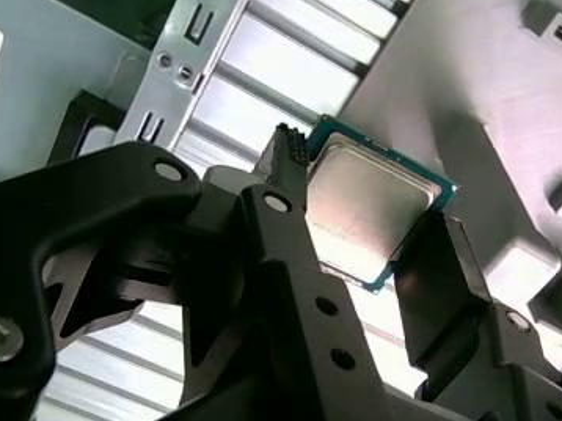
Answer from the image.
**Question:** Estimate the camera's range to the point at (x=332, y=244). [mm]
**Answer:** 157

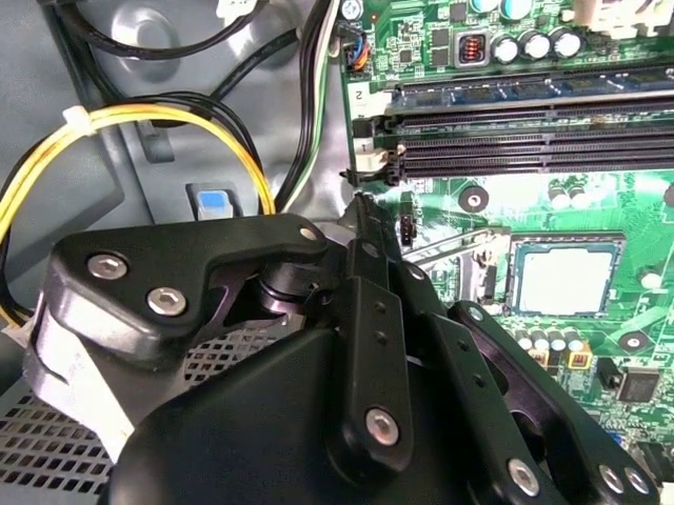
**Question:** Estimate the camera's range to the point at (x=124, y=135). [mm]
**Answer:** 194

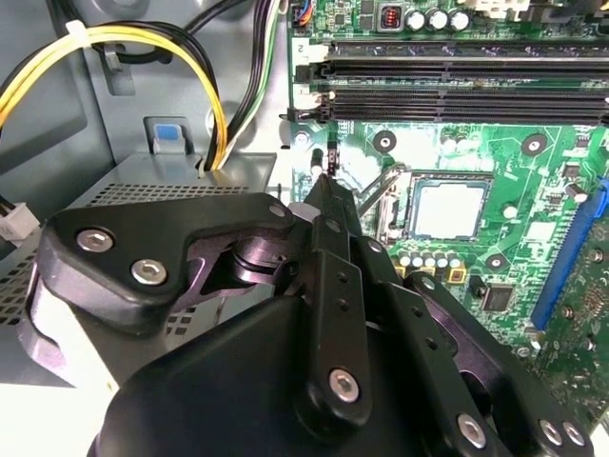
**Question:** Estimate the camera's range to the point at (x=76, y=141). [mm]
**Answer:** 195

